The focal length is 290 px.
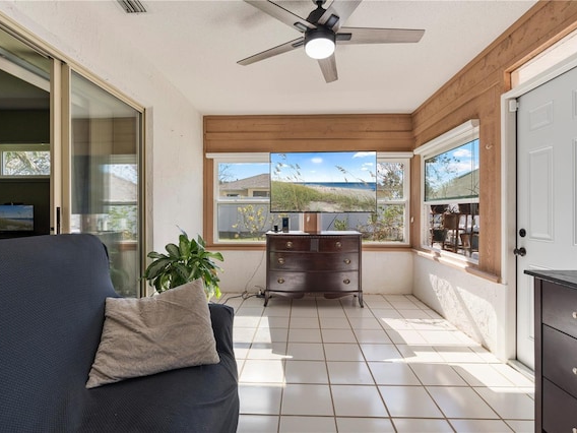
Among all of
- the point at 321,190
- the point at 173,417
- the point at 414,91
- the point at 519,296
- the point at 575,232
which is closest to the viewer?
the point at 173,417

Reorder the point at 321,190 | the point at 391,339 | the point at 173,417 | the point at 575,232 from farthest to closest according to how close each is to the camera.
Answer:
the point at 321,190
the point at 391,339
the point at 575,232
the point at 173,417

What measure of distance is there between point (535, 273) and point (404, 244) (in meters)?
2.88

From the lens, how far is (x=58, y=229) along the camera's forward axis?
1761 millimetres

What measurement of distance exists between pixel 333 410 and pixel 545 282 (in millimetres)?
1271

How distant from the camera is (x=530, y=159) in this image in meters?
2.03

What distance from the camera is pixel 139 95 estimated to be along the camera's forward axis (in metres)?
2.47

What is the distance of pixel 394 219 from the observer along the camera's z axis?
13.3ft

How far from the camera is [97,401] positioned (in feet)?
3.60

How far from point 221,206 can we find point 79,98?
2375mm

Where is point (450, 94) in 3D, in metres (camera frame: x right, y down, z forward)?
(1.66, -1.25, 2.96)

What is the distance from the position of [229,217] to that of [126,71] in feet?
7.39

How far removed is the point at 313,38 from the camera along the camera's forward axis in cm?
173

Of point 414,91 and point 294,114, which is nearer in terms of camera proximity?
point 414,91

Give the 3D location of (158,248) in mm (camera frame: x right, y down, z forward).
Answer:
(-1235, 305, 2812)

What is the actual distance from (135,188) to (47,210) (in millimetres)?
846

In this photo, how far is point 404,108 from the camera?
374 cm

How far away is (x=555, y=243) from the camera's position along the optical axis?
5.99 feet

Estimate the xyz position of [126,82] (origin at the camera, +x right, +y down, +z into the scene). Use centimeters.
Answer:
(-125, -104, 229)

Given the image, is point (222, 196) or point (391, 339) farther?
point (222, 196)

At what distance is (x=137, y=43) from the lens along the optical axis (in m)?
2.30

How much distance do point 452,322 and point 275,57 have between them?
3041mm
